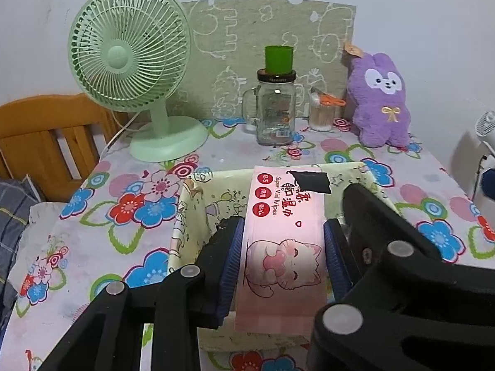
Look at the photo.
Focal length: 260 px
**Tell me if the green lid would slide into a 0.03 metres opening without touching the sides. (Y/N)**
N.

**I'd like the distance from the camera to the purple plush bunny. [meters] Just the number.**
0.488

